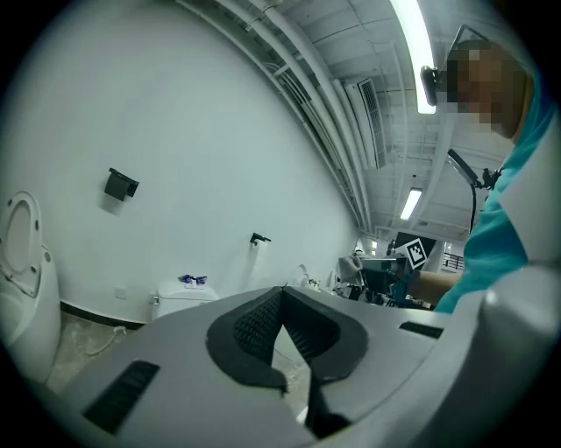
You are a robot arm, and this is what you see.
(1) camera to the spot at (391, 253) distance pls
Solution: ~12.1 in.
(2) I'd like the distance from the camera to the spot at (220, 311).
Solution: ~2.6 in.
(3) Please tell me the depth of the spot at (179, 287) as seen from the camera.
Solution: ~23.5 in.
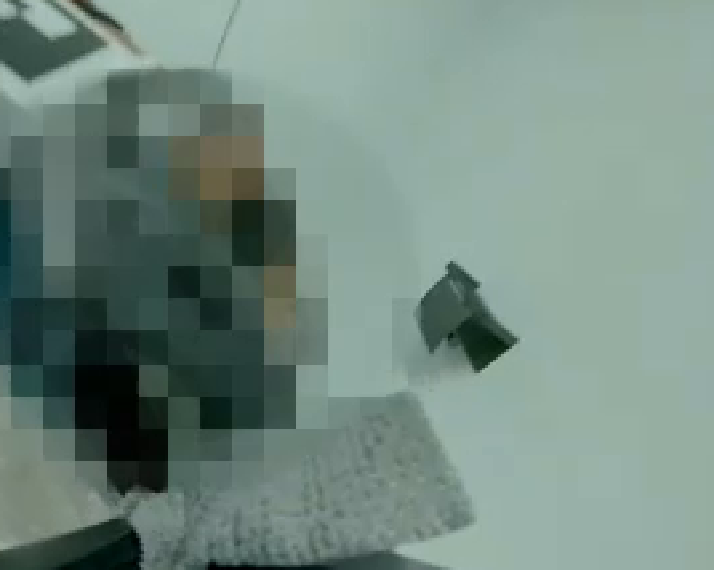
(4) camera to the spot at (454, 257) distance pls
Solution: ~39.6 in.
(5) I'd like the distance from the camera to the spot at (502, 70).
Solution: ~48.8 in.
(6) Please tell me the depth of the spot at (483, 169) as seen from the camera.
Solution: ~42.7 in.
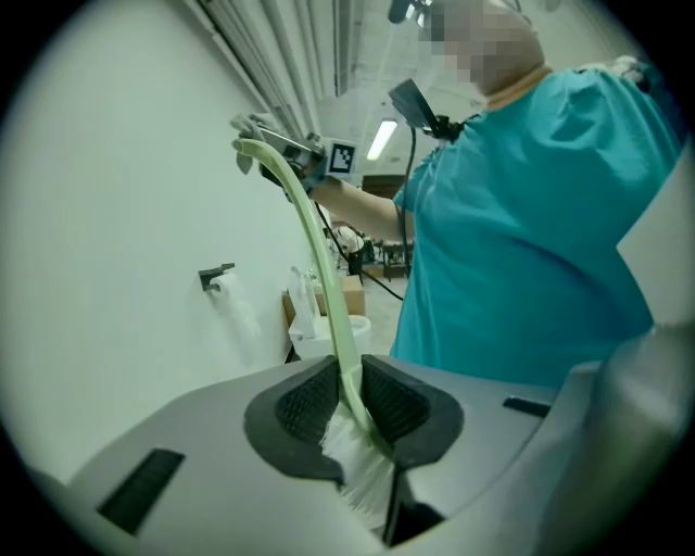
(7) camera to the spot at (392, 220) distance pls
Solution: ~14.6 in.
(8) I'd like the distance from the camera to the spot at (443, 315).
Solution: ~7.1 in.
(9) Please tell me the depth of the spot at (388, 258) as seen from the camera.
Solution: ~164.7 in.
